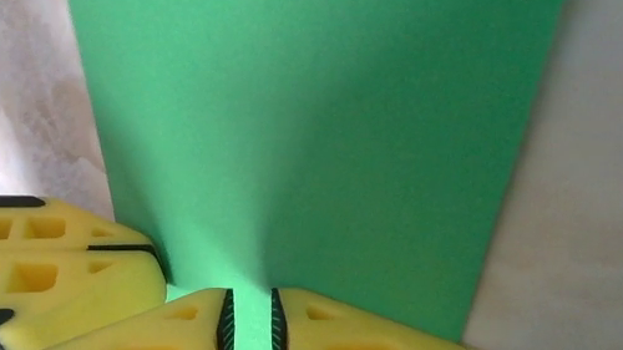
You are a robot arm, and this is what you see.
In the left-right direction, the bright-green rectangle located at (325, 60) is displaced from the claw by one centimetre to the right.
